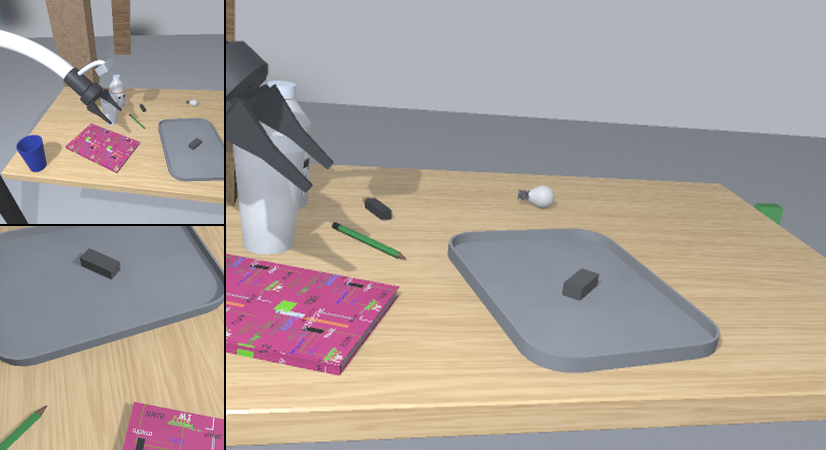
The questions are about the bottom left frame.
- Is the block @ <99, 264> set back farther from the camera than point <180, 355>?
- Yes
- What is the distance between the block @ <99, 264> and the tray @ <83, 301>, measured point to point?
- 5.1 centimetres
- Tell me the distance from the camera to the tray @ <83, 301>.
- 33.9 centimetres
